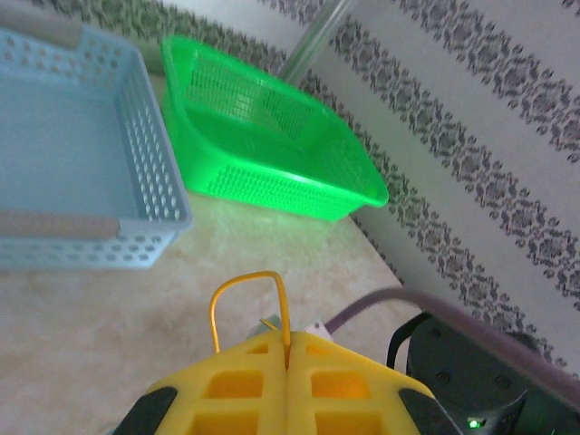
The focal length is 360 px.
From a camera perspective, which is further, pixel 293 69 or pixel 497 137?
pixel 293 69

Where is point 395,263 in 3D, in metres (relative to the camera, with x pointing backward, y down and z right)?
(-0.713, 0.085, 0.223)

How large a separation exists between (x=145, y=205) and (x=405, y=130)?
1.663 ft

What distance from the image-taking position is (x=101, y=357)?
0.277m

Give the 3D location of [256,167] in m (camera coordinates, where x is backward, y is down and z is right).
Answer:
(-0.406, -0.060, -0.032)

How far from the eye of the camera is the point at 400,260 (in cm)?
70.7

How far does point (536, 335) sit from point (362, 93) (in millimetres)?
533

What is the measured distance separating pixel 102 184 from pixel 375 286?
1.371 feet

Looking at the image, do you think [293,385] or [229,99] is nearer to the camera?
[293,385]

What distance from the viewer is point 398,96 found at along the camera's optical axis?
67.8 centimetres

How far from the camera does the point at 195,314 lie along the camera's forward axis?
0.350 metres

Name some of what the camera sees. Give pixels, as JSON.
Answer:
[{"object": "cables", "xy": [246, 277]}]

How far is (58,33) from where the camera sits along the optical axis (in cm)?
39.8

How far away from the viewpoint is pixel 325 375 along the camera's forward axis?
0.235 feet

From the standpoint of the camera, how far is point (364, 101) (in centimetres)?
72.3

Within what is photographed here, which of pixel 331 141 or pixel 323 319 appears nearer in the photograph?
pixel 323 319

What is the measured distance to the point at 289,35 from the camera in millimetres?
742

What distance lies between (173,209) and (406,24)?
0.582 m
